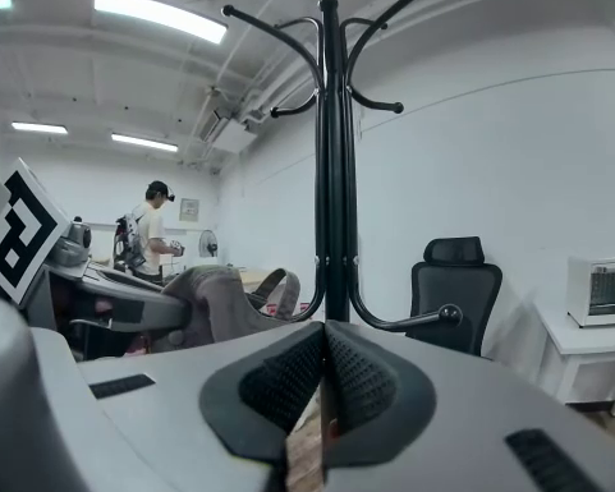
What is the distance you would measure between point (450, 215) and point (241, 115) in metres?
2.95

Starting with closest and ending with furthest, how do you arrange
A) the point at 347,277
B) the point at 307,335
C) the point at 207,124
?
1. the point at 307,335
2. the point at 347,277
3. the point at 207,124

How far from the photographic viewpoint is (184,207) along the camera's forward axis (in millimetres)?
4613

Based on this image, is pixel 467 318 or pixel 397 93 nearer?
pixel 467 318

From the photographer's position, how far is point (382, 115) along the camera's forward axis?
1.43 m

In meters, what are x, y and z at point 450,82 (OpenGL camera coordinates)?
(1.089, 1.243, -0.950)

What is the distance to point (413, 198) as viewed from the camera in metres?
1.29

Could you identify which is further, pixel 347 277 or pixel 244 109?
pixel 244 109

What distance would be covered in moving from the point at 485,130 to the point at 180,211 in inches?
228.49

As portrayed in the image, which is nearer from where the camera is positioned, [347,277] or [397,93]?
[347,277]

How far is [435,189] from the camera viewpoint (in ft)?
3.81

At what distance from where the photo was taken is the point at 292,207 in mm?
2456

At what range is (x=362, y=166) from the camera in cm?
162.8

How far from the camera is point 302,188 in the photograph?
7.528ft

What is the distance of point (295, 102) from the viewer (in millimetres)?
2430

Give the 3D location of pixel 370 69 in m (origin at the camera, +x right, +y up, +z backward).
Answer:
(0.635, 1.858, -1.504)

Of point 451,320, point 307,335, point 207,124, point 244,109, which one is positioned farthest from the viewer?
point 207,124

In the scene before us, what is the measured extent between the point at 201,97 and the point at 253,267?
3117 mm

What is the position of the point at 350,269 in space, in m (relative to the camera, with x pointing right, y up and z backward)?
(0.052, -0.028, -0.228)

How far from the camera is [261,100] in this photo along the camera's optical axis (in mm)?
1944

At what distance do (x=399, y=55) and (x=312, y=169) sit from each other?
1.54 meters

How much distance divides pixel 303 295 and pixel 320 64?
2.21 m

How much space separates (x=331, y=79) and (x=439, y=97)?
154.9cm
